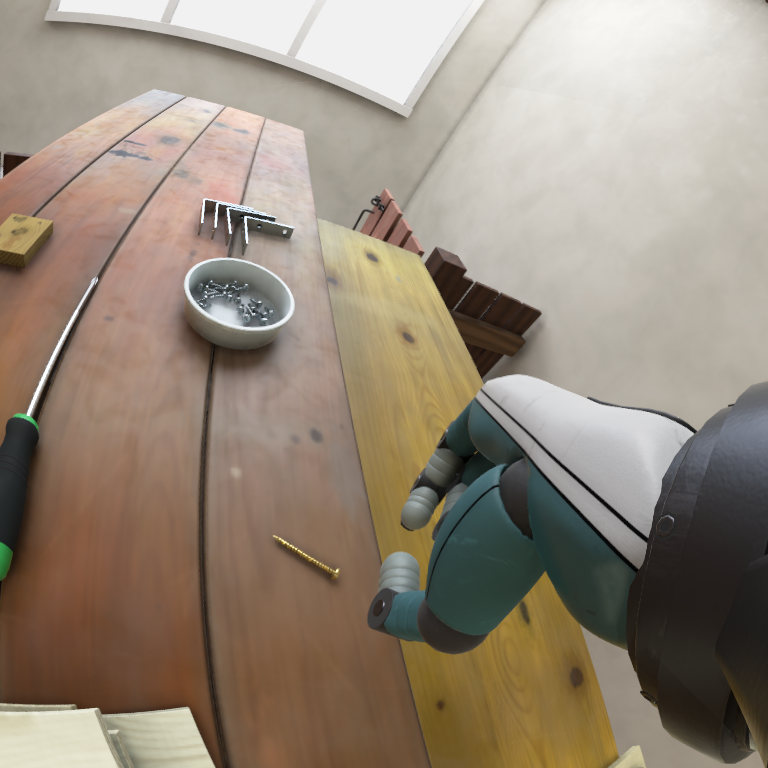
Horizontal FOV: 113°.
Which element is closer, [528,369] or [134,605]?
[134,605]

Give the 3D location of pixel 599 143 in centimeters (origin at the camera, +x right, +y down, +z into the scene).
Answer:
(82.4, -92.0, 113.4)

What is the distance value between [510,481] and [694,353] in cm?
109.9

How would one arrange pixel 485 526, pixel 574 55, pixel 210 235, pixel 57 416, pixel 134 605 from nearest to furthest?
pixel 485 526 < pixel 134 605 < pixel 57 416 < pixel 210 235 < pixel 574 55

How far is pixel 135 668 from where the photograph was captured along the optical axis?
0.12m

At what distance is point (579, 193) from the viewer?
1.22 m

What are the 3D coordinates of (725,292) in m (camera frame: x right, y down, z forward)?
(0.916, -0.245, 0.742)

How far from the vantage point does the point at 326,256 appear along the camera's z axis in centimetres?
67.0

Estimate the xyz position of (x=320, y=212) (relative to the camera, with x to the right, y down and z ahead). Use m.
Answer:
(-0.409, -1.105, 2.325)

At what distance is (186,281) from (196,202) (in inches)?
8.12

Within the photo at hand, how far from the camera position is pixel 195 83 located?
1.49 metres

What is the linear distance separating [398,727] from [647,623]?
0.664 feet

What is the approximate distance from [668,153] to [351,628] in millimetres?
1481

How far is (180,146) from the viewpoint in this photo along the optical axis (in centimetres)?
49.5

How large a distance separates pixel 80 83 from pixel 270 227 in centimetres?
228.7

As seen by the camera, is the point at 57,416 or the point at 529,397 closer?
the point at 529,397

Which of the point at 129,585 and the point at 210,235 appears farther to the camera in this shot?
the point at 210,235

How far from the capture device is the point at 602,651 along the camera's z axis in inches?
33.22

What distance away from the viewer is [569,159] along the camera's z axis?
126.5 centimetres

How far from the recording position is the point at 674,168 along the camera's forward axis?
868 mm

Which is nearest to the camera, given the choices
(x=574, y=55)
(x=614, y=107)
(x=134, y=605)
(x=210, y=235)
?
(x=134, y=605)

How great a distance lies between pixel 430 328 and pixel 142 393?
0.52 metres

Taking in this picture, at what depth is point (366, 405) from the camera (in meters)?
0.47
